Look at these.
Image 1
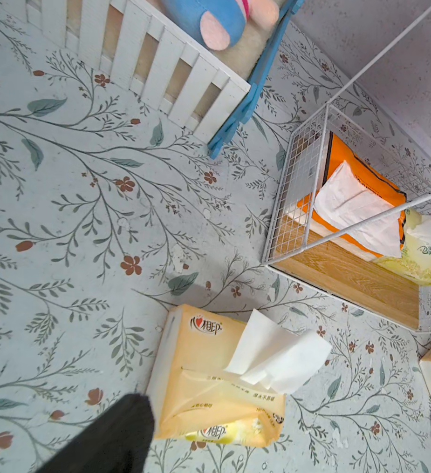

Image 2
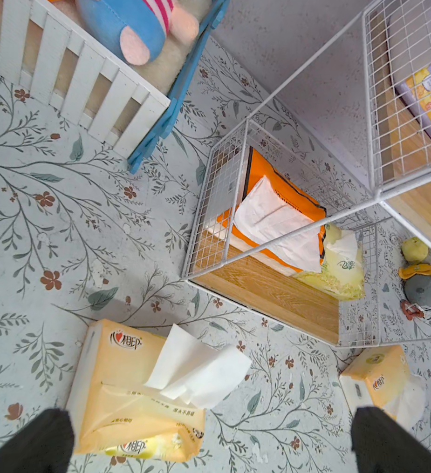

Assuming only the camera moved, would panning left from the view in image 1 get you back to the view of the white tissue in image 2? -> No.
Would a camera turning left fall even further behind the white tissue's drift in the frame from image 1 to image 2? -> No.
